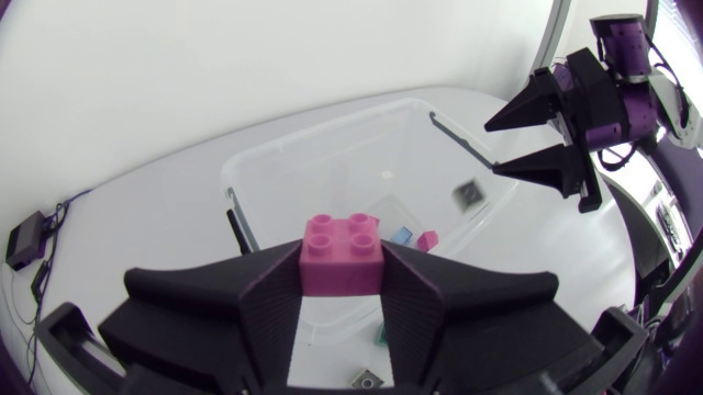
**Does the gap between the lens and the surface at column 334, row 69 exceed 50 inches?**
no

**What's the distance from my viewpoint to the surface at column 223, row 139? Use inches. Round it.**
20 inches

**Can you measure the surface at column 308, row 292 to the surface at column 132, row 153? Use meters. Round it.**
0.58 meters

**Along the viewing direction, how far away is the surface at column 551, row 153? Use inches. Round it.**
6 inches

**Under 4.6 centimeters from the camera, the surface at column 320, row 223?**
no

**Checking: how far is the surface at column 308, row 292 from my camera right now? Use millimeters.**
91 millimeters

